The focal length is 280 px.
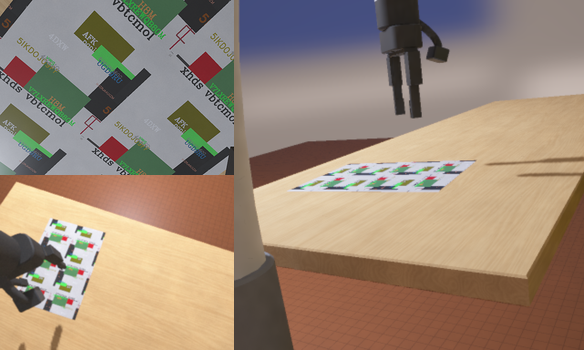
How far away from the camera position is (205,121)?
0.217m

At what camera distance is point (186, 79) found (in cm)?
20.4

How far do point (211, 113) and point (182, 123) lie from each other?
0.024 meters

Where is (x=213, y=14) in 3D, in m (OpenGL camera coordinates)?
(0.065, 0.049, -0.188)

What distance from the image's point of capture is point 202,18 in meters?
0.188

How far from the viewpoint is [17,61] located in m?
0.198

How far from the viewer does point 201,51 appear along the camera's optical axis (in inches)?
7.74

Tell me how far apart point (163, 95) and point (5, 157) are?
13.9 centimetres

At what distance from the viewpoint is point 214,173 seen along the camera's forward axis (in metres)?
0.234

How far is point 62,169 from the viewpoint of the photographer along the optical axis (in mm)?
232

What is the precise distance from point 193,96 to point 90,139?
8.7 centimetres

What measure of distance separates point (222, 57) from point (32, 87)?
139 mm

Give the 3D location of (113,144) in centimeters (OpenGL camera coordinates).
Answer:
(-0.3, -4.6, -22.4)

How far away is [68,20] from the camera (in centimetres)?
18.8

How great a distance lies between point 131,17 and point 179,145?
4.28 inches

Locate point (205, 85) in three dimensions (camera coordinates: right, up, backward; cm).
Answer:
(6.5, 0.2, -20.6)

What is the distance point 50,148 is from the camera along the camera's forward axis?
22.5 centimetres
